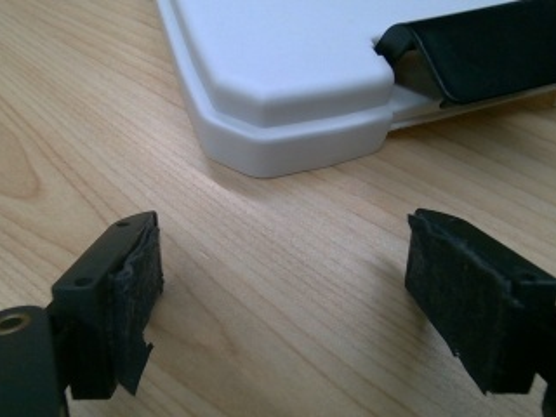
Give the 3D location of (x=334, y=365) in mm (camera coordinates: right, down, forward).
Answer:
(14, 40, 97)

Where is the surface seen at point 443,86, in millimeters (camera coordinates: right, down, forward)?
(42, -32, 100)

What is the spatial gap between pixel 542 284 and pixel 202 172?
0.309 ft

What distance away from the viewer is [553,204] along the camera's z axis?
5.00 inches

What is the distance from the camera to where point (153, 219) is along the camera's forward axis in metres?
0.087

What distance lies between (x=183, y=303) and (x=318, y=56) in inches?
3.18

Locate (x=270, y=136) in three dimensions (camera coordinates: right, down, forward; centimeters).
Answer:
(-0.2, -2.1, 10.9)

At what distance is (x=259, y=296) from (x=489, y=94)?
0.263ft

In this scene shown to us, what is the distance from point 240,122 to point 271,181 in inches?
0.92

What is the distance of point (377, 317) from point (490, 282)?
0.043 m

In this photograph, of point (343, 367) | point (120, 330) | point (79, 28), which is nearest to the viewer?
point (120, 330)

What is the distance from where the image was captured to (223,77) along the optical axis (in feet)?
0.349

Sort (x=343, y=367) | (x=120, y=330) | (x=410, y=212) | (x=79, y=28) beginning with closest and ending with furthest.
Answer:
(x=120, y=330)
(x=343, y=367)
(x=410, y=212)
(x=79, y=28)

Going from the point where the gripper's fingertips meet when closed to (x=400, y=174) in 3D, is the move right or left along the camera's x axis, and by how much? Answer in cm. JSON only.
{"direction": "right", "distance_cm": 3.9}

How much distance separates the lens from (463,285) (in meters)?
0.073

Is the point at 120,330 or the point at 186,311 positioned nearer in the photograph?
the point at 120,330

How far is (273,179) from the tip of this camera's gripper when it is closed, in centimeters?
2.0

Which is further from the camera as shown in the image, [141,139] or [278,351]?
[141,139]

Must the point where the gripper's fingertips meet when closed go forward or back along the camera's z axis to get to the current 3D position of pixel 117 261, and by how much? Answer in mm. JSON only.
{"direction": "back", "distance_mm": 46}

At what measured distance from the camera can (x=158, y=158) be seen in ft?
0.413

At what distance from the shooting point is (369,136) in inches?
4.79

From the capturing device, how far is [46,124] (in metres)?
0.130

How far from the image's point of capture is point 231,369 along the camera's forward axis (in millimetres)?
95

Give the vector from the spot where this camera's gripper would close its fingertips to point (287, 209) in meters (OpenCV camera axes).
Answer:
(0.002, -0.006, 0.006)

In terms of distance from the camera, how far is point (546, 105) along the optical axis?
0.150m

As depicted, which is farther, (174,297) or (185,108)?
(185,108)
